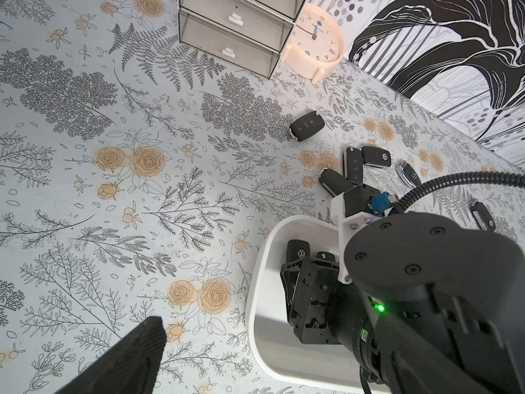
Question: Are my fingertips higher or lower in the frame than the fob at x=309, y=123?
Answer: lower

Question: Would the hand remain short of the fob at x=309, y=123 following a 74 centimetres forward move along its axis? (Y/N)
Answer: N

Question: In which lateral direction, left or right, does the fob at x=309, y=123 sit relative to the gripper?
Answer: right

